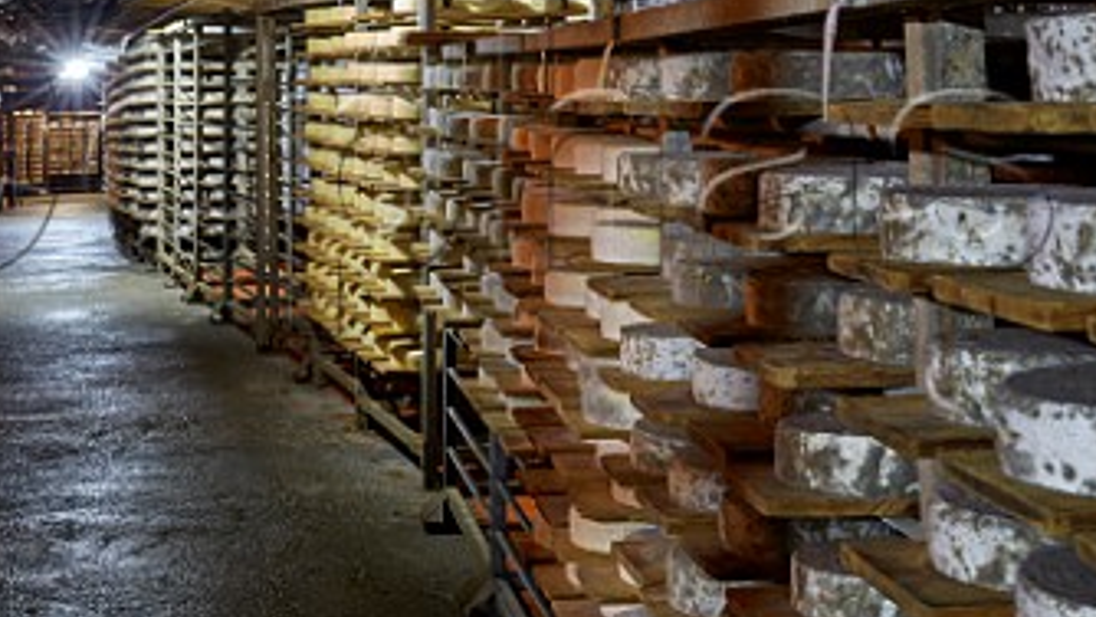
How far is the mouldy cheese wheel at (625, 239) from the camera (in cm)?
405.5
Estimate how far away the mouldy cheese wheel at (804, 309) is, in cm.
293.6
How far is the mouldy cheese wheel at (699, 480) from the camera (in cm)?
318.0
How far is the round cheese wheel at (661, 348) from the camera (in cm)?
347.1
